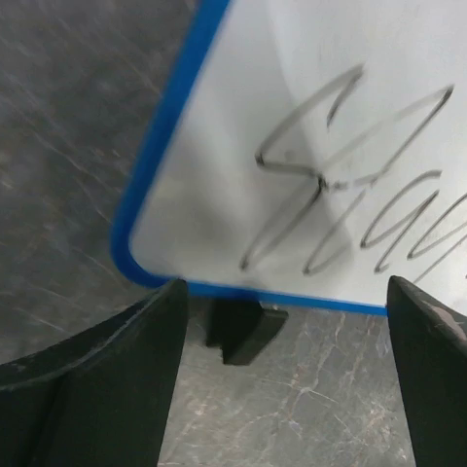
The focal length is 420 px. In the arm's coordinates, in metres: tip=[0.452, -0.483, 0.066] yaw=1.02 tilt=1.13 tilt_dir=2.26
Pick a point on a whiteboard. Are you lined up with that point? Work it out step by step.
Whiteboard: at (440, 143)
Spot straight below the gripper: (257, 288)
Gap right in the picture: about 0.044 m
Gap up in the picture: about 0.051 m
Picture right, in the arm's axes = (cos(yaw), sin(yaw)) = (cos(1.02), sin(1.02)) = (0.523, 0.852)
Picture up, in the arm's axes = (-sin(yaw), cos(yaw)) = (-0.852, 0.523)
Move = gap right * picture right + gap up * picture up = 0.044 * (0.523, 0.852) + 0.051 * (-0.852, 0.523) = (-0.020, 0.064) m
Goal = tip + move = (0.452, -0.483) + (-0.020, 0.064) = (0.432, -0.419) m
Distance to move = sqrt((-0.020)^2 + 0.064^2) = 0.067 m
Lined up (within 0.02 m)? 0.067 >= 0.02, so no
